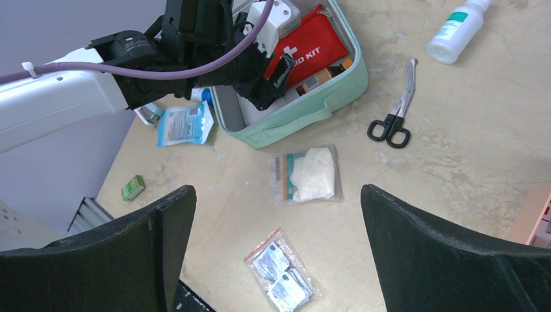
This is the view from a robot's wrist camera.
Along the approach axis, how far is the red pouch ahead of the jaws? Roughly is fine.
~15 in
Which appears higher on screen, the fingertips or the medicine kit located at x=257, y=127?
The medicine kit located at x=257, y=127
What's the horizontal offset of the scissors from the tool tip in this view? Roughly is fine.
Right: 7 in
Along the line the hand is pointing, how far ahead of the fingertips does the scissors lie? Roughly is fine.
~9 in
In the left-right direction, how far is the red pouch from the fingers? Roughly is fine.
Right: 2 in
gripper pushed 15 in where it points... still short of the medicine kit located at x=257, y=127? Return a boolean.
False
